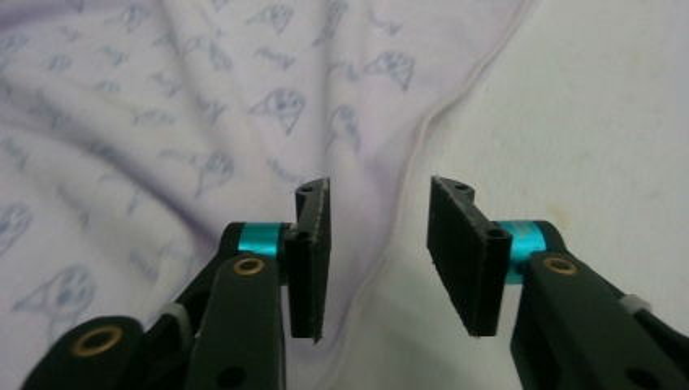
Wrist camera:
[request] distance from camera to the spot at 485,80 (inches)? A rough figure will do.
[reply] Around 7 in
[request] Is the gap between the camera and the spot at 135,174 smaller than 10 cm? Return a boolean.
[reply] False
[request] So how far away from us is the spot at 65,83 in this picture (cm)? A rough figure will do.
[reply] Around 21 cm
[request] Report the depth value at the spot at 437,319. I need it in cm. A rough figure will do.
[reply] Around 12 cm
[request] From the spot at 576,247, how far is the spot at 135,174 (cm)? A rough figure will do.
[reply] Around 18 cm
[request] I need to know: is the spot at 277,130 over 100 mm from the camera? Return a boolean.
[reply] True
